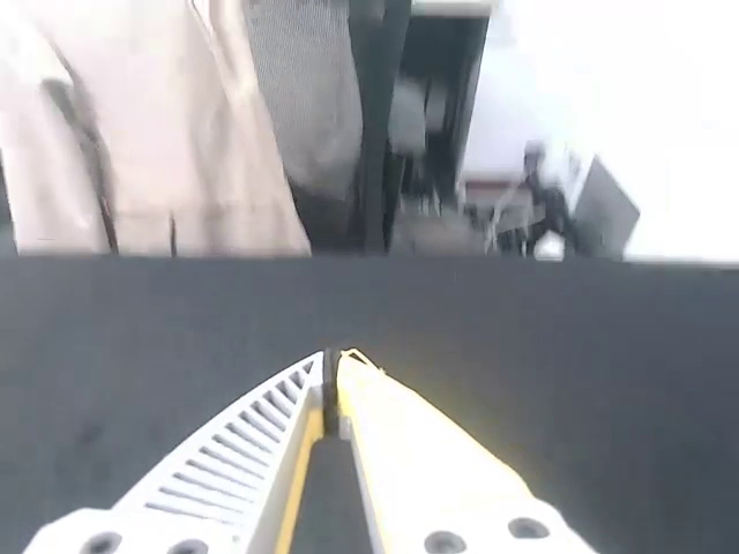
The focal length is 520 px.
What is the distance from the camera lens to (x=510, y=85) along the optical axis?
2.115m

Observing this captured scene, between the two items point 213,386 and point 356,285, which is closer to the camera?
point 213,386

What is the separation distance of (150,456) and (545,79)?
2.101 metres

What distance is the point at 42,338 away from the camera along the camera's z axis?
45.1 centimetres

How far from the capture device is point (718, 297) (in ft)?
1.675

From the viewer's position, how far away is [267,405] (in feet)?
0.342

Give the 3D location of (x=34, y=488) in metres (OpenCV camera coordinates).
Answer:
(-0.220, 0.149, 0.357)

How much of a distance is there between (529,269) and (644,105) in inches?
55.01

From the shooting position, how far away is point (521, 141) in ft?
7.432

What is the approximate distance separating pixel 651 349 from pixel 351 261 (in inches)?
11.19

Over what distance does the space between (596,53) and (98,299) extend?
6.301ft

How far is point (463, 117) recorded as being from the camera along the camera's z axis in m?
2.258

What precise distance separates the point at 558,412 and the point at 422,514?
370 millimetres

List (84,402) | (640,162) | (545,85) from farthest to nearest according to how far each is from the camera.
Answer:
(545,85) > (640,162) > (84,402)

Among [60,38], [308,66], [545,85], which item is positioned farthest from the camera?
[545,85]

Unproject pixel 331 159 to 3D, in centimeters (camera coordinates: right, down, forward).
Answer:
(-4.4, -19.2, 91.2)

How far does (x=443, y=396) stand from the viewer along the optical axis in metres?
0.420

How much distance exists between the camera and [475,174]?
2415 mm

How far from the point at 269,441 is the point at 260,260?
44.8 cm

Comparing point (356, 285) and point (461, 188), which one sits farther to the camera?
point (461, 188)

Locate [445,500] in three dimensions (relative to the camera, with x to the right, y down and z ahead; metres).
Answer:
(0.013, 0.034, 0.079)

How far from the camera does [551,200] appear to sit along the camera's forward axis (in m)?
2.304

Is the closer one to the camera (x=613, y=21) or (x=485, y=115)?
(x=613, y=21)
